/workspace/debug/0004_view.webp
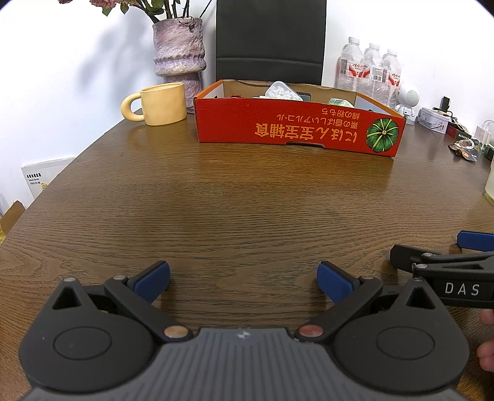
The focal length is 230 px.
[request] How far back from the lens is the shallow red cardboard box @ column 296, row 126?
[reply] Its depth is about 0.308 m.
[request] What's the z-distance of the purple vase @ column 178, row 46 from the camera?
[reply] The camera is 0.414 m from the purple vase @ column 178, row 46.
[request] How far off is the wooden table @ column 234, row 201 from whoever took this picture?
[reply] That's 0.223 m.
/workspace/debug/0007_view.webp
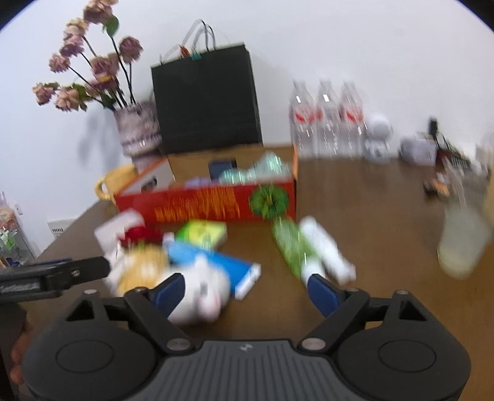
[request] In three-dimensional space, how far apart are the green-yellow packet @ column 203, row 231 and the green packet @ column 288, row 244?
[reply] They're about 0.123 m apart.
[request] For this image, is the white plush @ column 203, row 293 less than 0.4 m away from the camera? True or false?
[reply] true
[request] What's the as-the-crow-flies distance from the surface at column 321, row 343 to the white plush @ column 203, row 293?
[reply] Roughly 0.149 m in a straight line.
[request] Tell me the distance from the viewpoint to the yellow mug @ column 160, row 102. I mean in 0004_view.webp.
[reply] Somewhere near 0.391 m.
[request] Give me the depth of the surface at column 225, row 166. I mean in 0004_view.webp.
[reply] Somewhere near 0.277 m.
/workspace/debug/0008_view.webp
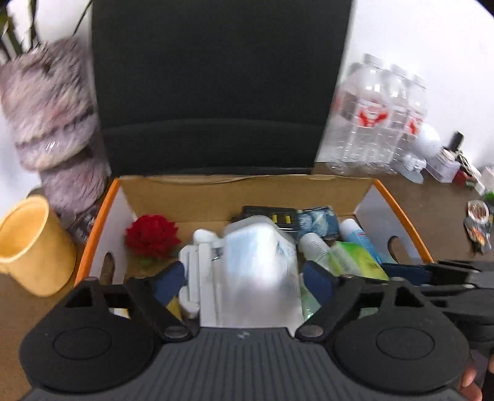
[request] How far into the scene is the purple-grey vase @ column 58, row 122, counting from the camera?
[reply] About 0.180 m.
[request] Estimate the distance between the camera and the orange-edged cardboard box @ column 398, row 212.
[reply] Roughly 0.234 m from the viewpoint.
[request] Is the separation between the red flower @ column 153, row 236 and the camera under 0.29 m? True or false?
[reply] true
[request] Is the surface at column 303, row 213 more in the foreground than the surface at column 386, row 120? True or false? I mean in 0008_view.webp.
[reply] true
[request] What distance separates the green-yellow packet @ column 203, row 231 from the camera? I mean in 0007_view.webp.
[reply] About 0.317 m.
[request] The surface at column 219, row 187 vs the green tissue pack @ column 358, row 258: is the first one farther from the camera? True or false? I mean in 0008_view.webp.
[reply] true
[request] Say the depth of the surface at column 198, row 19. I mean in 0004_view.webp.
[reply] The surface at column 198, row 19 sits about 0.402 m away.
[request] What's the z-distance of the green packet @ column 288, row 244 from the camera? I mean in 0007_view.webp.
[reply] Approximately 0.261 m.
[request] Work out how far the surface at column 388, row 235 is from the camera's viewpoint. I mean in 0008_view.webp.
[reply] Estimated at 0.249 m.
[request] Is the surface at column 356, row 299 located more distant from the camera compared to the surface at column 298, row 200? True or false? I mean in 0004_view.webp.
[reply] false
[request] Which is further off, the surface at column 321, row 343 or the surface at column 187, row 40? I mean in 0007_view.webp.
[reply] The surface at column 187, row 40 is the farther one.
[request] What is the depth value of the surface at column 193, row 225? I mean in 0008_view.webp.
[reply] The depth is 0.278 m.
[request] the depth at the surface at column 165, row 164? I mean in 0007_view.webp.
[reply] I'd say 0.542 m.
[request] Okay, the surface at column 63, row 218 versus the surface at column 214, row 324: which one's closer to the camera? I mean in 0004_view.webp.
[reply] The surface at column 214, row 324 is the nearer one.
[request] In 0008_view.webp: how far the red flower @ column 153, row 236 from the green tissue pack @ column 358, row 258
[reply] Around 0.204 m.
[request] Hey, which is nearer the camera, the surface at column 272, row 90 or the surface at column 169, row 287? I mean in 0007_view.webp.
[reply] The surface at column 169, row 287, I think.
